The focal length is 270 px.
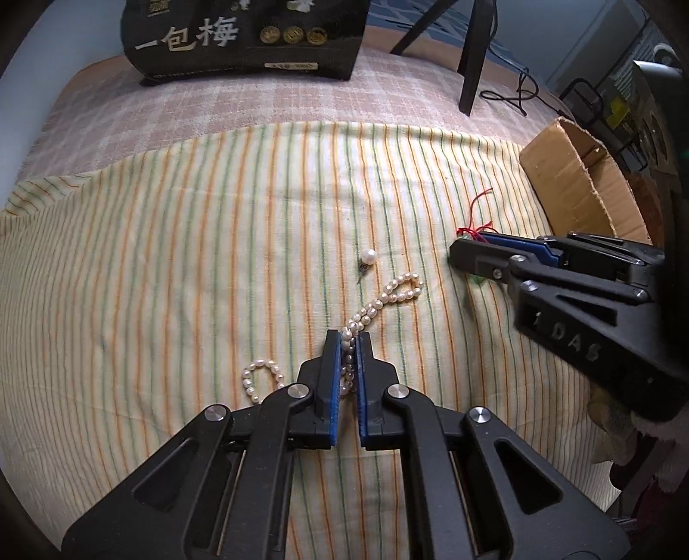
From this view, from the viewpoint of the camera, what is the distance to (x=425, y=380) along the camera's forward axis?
12.4cm

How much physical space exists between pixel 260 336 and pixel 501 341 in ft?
0.447

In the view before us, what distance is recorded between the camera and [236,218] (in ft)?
0.439

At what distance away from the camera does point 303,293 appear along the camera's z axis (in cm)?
12.9

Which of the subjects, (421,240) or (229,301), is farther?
(421,240)

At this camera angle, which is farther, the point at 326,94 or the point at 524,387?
the point at 326,94

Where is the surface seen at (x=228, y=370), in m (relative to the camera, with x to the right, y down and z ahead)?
(-0.054, 0.046, 0.109)

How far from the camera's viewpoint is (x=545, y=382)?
0.437 feet

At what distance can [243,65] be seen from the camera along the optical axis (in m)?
0.171

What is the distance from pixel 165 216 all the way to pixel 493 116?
12.87 inches

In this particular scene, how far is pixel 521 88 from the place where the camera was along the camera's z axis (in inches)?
11.98

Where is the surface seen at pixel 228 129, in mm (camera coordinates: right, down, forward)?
(-82, -100, 154)

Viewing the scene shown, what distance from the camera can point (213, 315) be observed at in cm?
11.6

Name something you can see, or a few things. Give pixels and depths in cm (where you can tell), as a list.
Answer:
- small pearl earring (369,257): 13.7 cm
- striped cloth (172,259): 12.0 cm
- pearl necklace (383,302)

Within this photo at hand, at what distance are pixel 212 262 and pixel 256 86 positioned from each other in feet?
0.525

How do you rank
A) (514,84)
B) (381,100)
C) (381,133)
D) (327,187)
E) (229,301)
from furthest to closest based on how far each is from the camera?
1. (514,84)
2. (381,100)
3. (381,133)
4. (327,187)
5. (229,301)

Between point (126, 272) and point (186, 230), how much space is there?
0.045m

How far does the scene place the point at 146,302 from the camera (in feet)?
0.361
